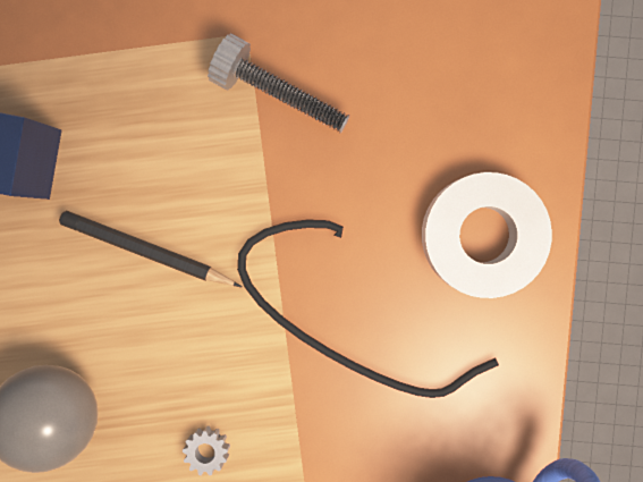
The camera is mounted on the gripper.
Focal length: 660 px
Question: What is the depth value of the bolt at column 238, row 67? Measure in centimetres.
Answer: 36 centimetres

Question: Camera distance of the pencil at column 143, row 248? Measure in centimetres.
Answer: 38 centimetres

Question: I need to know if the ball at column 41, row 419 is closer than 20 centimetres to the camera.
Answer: No

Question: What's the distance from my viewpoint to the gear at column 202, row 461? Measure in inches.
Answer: 15 inches

